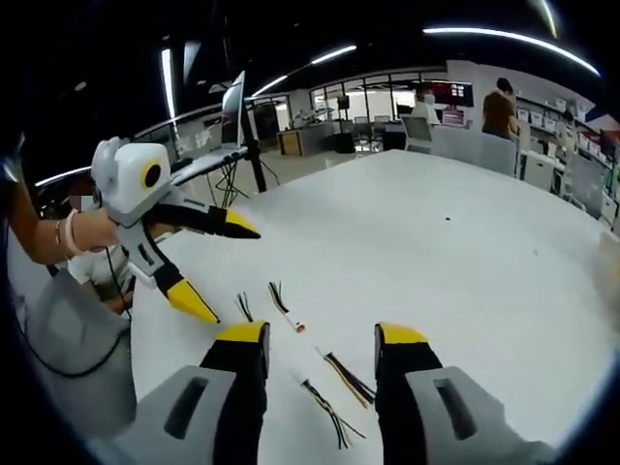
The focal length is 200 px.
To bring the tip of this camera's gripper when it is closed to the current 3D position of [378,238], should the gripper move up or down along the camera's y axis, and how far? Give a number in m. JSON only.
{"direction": "up", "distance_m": 0.050}

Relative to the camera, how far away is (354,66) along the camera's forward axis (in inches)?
174.54

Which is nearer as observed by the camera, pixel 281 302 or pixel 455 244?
pixel 281 302

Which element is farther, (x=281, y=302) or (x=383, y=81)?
(x=383, y=81)

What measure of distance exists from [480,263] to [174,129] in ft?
23.097

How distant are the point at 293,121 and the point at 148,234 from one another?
6.038m

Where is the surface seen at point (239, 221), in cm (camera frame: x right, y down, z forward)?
(-9.0, -1.7, 22.5)

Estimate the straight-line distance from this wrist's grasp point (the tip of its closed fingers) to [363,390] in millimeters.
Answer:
90

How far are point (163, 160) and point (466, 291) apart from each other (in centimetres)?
37.4

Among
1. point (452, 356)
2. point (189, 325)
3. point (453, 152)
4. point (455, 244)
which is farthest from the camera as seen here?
point (453, 152)

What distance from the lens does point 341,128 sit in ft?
16.078

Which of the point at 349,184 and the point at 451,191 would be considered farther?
the point at 349,184

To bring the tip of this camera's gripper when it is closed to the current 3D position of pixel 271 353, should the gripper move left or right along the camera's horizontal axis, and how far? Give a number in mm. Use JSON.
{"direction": "left", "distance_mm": 60}

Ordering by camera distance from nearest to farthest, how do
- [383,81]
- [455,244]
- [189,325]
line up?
[189,325] → [455,244] → [383,81]

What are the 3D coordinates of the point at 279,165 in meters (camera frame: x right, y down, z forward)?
(-0.879, -1.636, 4.485)

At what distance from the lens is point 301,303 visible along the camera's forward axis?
24.2cm

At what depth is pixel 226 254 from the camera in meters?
0.358

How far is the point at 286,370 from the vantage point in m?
0.169

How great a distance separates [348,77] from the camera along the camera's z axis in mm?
4736

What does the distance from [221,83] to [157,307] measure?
569.8 centimetres

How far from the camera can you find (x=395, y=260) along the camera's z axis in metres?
0.282

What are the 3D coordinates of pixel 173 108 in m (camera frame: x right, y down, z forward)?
(-4.050, -3.608, 3.831)

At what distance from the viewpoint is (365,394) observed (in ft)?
0.450

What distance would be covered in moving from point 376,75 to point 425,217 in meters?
6.201

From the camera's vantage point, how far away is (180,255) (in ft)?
1.246

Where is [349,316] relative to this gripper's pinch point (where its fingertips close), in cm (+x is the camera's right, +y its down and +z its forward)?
(2.5, 3.6, 8.9)

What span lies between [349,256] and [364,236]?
56 mm
